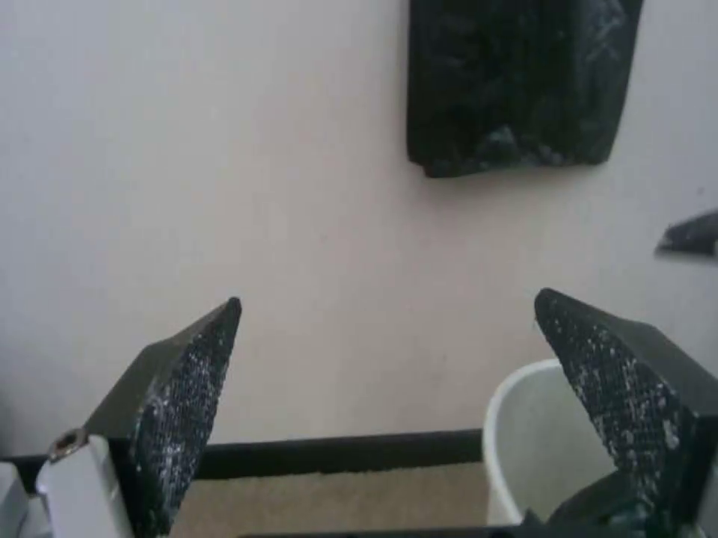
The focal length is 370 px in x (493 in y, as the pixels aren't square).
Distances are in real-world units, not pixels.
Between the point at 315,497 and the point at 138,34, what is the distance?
55.9cm

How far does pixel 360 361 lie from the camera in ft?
1.968

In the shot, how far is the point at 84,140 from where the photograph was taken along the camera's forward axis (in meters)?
0.454

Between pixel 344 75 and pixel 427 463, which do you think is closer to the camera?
pixel 344 75

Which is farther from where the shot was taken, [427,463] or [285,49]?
[427,463]

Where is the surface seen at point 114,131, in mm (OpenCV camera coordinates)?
(-305, -132, 453)

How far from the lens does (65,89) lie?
433 millimetres

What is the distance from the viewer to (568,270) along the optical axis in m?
0.573

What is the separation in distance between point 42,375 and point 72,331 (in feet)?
0.278

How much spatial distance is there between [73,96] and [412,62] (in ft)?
1.344

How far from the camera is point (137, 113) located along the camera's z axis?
448 millimetres

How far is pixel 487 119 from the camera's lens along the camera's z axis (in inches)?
18.19

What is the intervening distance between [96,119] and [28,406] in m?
0.383

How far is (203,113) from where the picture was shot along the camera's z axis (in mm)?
455

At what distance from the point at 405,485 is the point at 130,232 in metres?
0.524

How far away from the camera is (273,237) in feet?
1.699

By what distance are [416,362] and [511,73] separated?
0.351m

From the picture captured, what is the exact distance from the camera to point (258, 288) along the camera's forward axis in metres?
0.542

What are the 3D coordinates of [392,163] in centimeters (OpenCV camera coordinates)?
(4.6, -11.1, 49.8)

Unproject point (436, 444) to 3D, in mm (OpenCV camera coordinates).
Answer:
(141, 233, 656)

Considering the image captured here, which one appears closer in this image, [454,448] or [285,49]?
[285,49]
